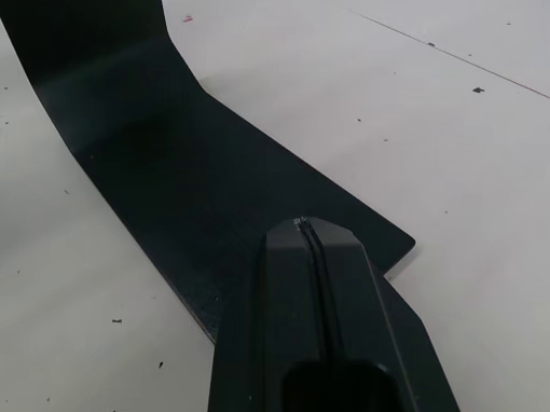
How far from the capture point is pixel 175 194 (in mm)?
124

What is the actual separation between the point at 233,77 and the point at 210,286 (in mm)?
95

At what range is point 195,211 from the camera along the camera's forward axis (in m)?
0.119

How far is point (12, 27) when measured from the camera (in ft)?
0.371

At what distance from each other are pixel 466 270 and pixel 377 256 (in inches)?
0.85

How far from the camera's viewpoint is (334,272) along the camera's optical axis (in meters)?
0.070

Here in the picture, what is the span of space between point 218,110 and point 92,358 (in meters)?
0.091

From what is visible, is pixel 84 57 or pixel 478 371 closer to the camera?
pixel 478 371

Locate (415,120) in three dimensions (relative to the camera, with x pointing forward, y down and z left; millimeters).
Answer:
(148, -30, -49)

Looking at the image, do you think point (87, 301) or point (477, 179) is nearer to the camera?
point (87, 301)

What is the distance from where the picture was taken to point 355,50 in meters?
0.179

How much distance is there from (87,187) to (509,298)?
4.68 inches

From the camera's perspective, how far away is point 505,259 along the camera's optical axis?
4.35 inches

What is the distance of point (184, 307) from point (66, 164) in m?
0.068

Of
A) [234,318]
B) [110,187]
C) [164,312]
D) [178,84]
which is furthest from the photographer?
[178,84]

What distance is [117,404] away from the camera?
86mm

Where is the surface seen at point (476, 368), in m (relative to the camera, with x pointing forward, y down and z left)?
(0.092, 0.034, -0.042)

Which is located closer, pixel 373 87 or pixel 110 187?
pixel 110 187

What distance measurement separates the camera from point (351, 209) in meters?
0.121

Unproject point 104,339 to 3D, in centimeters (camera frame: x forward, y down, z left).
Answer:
(9.6, 3.0, 3.9)

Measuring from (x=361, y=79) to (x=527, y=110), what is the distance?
60 millimetres

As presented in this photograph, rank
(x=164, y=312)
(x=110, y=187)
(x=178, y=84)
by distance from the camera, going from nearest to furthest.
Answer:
(x=164, y=312), (x=110, y=187), (x=178, y=84)

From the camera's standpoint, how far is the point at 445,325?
0.323ft
